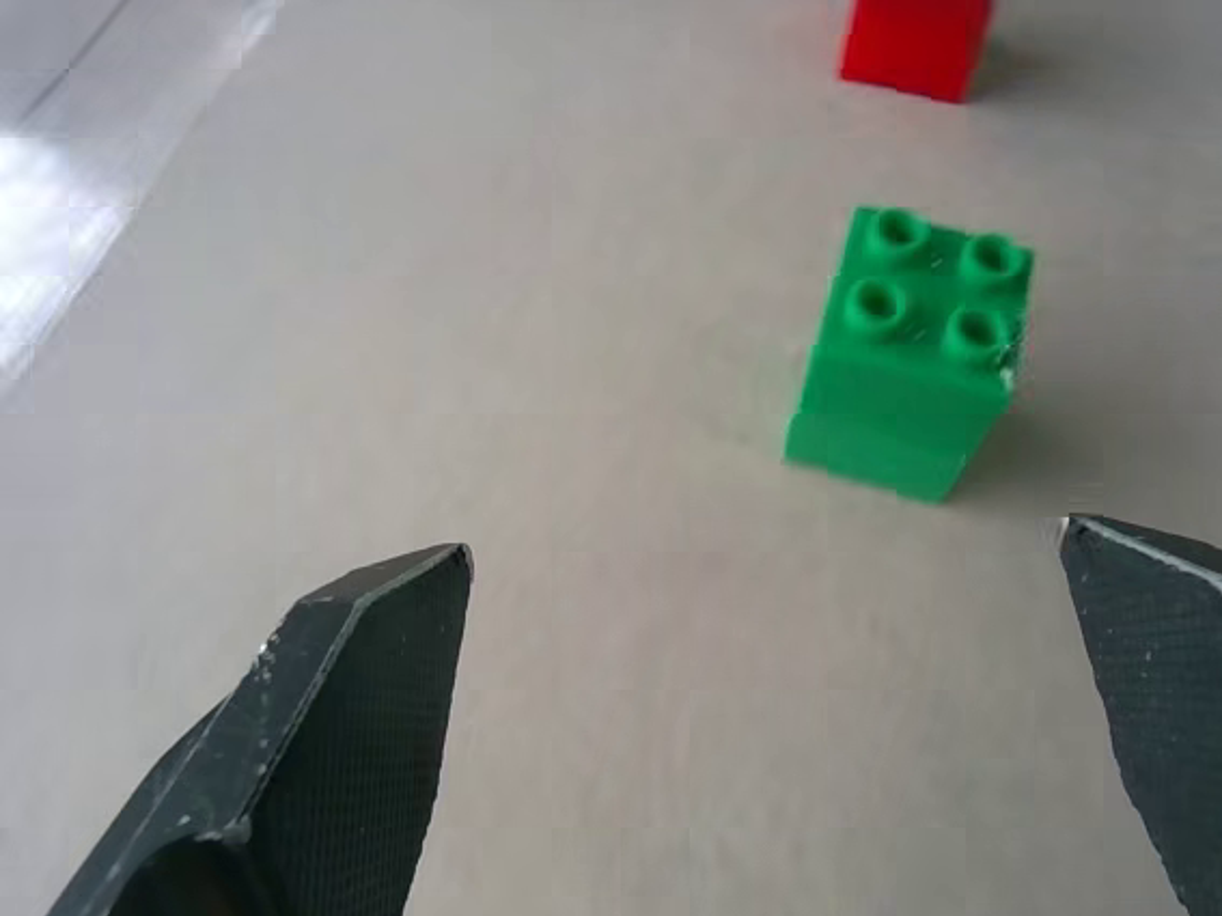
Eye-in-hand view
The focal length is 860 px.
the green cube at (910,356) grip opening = 31 mm
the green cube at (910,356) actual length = 46 mm
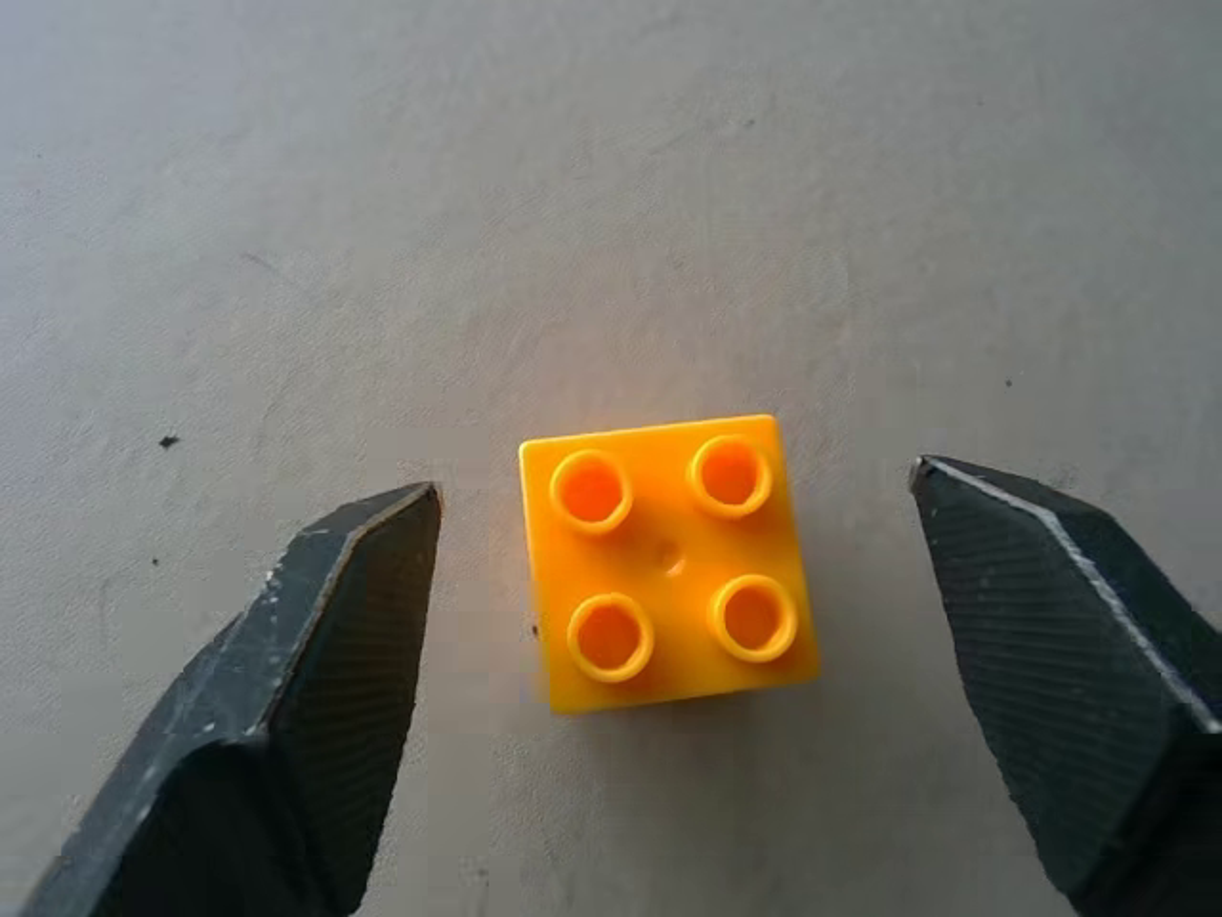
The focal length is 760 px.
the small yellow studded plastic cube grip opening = 33 mm
